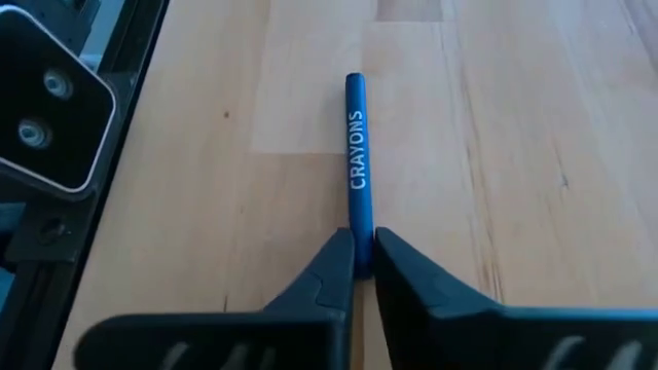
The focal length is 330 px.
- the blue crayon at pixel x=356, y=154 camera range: 101 mm
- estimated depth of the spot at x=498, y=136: 109 mm
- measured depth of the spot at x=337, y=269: 74 mm
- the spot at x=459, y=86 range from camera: 116 mm
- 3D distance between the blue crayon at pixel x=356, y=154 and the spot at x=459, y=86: 47 mm
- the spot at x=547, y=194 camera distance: 101 mm
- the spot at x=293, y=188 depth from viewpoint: 103 mm
